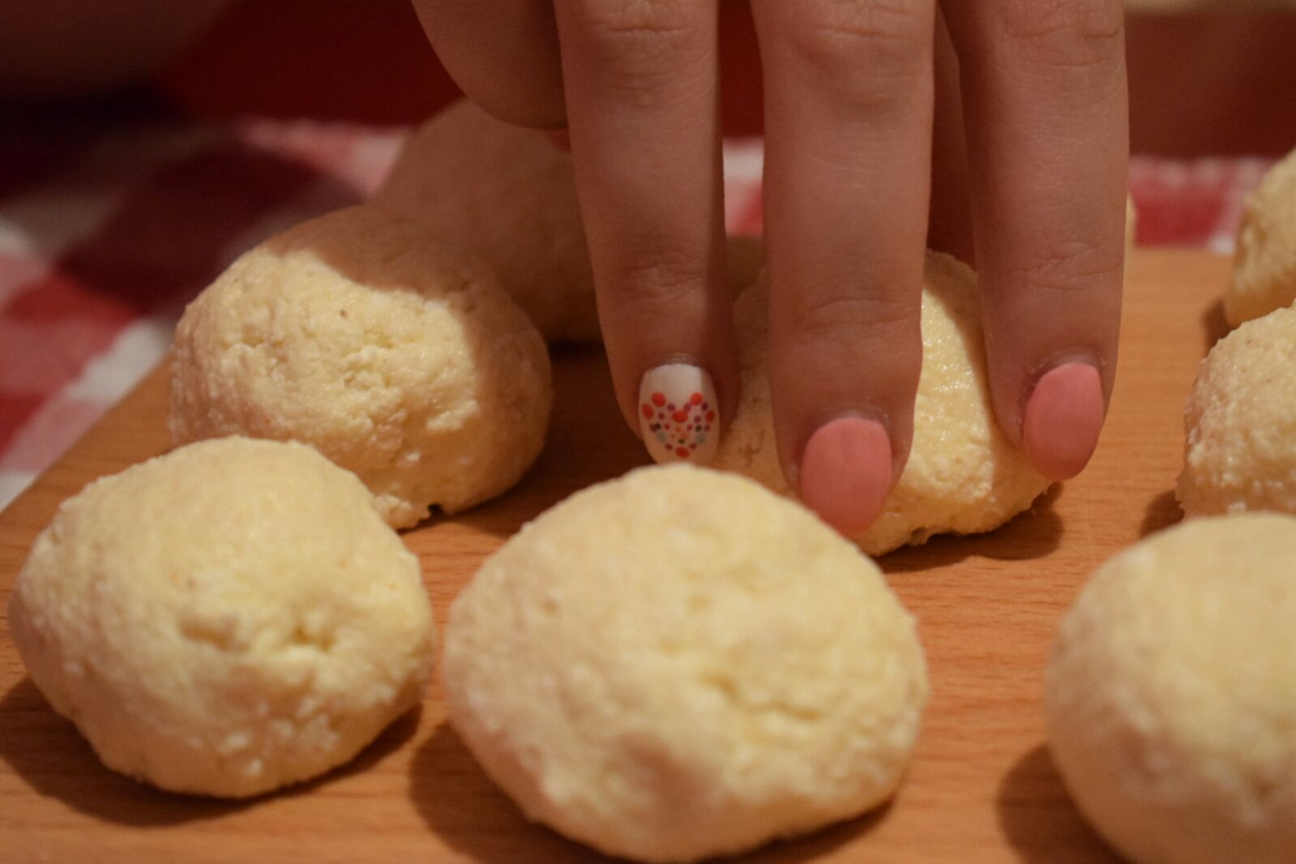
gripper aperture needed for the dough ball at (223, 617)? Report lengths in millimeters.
About 45 millimeters.
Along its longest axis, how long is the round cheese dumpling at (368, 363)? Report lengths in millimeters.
About 48 millimeters, I think.
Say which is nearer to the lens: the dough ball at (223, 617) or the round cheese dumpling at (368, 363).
Looks like the dough ball.
